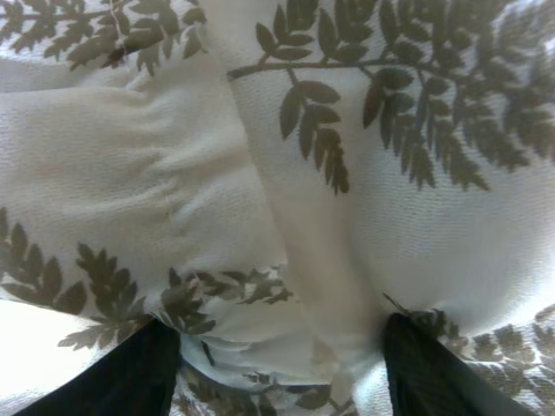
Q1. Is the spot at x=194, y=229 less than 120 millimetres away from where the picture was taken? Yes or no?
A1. Yes.

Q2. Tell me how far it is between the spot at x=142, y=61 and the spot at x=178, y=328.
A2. Somewhere around 57 millimetres.

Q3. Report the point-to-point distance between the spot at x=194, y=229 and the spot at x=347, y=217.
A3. roughly 33 millimetres

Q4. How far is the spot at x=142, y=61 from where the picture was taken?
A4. Roughly 79 millimetres.

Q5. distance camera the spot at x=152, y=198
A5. Roughly 80 millimetres.

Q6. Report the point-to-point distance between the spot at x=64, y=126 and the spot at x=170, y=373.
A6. About 59 millimetres apart.

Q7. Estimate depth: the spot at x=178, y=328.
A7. Around 82 millimetres.

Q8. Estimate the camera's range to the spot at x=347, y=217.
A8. That's 82 millimetres.

